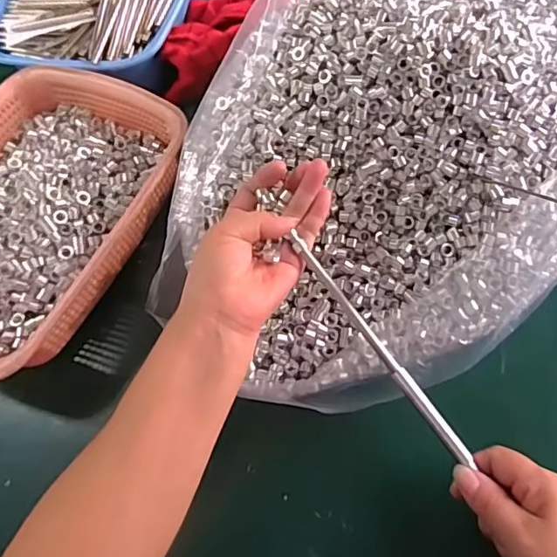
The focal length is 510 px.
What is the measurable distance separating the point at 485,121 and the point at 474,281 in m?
0.140

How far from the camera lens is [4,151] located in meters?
0.570

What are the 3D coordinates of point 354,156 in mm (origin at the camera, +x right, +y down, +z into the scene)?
(73, -115, 454)

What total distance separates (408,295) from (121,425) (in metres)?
0.234

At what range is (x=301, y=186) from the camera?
40.7 cm

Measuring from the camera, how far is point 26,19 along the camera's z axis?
1.919ft

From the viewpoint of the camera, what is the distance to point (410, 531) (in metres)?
0.416

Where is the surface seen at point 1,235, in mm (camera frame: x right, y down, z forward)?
(-247, -46, 514)

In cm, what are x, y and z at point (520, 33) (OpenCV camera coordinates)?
(22.6, -22.8, 41.3)

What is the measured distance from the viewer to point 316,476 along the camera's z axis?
43.3cm

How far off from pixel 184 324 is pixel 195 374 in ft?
0.115

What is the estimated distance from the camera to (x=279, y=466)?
443 millimetres

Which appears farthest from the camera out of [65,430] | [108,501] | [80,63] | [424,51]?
[80,63]

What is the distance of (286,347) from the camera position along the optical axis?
17.77 inches

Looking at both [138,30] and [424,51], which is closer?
[424,51]

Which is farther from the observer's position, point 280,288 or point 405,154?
point 405,154

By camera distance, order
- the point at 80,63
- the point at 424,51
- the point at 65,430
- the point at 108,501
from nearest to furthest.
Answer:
the point at 108,501
the point at 424,51
the point at 65,430
the point at 80,63

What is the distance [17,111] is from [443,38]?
445 millimetres

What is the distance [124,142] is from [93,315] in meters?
0.181

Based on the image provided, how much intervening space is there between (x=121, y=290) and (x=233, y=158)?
170 mm

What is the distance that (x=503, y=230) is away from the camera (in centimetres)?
39.4

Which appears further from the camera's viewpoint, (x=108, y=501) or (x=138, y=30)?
(x=138, y=30)

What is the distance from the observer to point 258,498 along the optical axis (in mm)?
442
